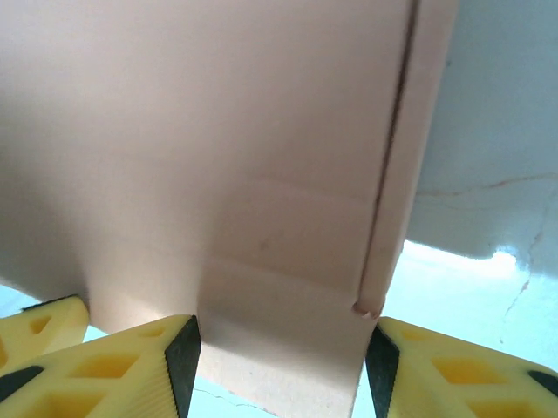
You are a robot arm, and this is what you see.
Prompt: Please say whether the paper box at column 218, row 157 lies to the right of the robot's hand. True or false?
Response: False

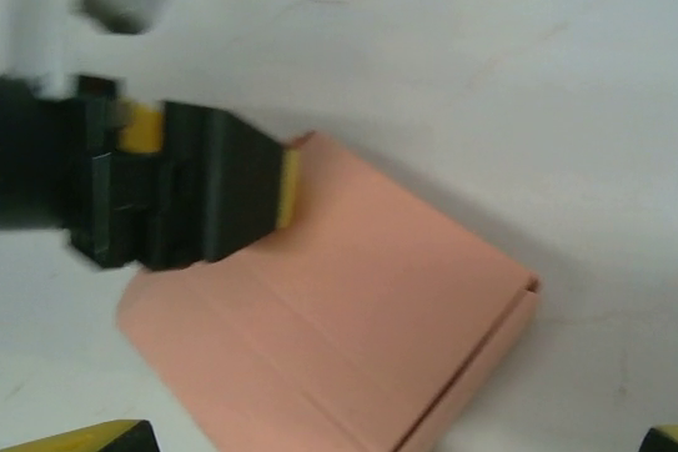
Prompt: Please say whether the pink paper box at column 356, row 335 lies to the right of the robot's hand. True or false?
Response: False

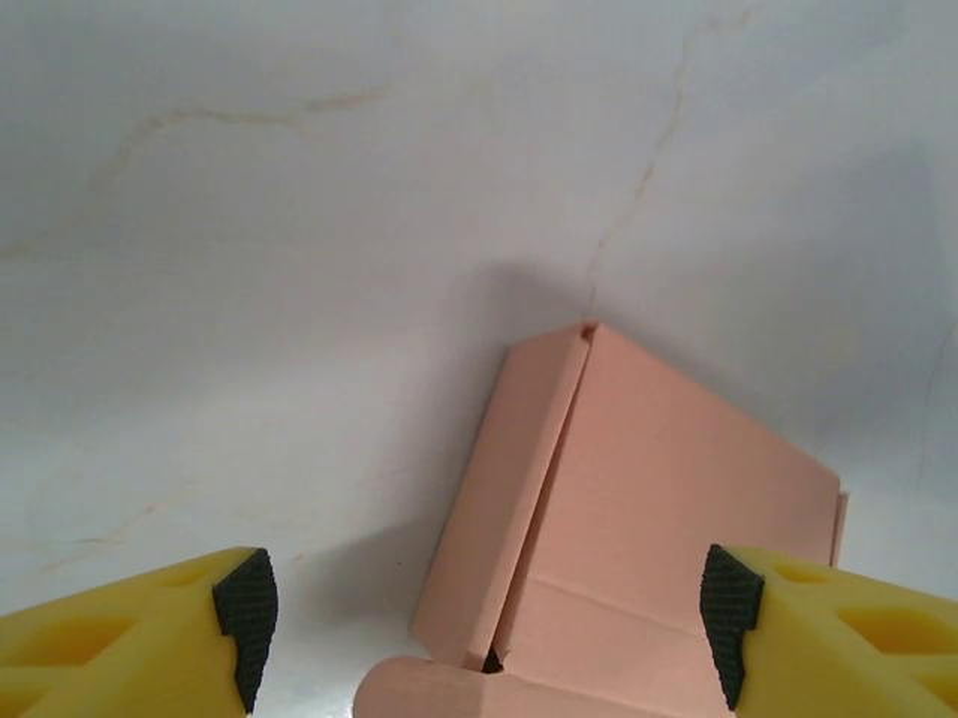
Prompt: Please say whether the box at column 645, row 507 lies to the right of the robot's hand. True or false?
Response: True

